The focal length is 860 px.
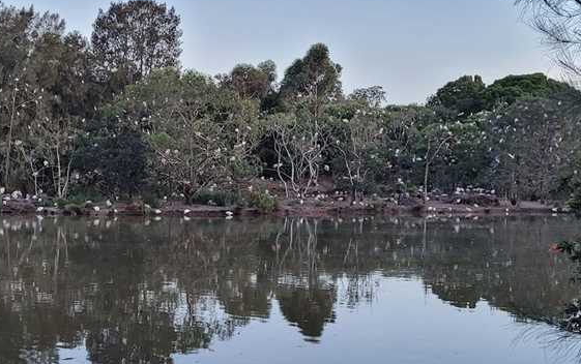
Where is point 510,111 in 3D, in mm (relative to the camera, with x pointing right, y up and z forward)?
(7025, 2276, 28039)

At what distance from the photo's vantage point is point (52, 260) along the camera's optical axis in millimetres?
11876

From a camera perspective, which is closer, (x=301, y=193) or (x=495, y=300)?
(x=495, y=300)

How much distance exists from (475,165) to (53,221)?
14789 millimetres

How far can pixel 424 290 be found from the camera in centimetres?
1055

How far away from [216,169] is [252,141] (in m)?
2.35

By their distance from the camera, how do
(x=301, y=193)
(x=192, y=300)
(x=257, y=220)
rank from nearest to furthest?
(x=192, y=300), (x=257, y=220), (x=301, y=193)

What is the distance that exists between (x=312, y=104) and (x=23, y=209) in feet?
33.8

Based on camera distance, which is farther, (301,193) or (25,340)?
(301,193)

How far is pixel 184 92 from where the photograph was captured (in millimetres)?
24913

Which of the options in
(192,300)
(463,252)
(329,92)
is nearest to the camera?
(192,300)

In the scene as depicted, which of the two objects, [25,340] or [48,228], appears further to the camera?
[48,228]

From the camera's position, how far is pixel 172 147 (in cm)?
2248

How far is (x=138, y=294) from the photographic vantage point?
30.4 feet

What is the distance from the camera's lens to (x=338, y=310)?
890 centimetres

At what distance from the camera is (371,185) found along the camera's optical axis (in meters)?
26.1

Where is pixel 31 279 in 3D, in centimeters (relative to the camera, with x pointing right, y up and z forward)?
(-307, -116, 1001)

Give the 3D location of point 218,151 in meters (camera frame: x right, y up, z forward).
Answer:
(-1.90, 0.80, 22.42)

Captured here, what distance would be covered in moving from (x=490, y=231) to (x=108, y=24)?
20.6 meters

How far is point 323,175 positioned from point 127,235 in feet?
50.8

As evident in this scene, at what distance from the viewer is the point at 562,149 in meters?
26.4

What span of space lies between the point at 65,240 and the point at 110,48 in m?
21.0

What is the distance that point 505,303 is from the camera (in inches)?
380
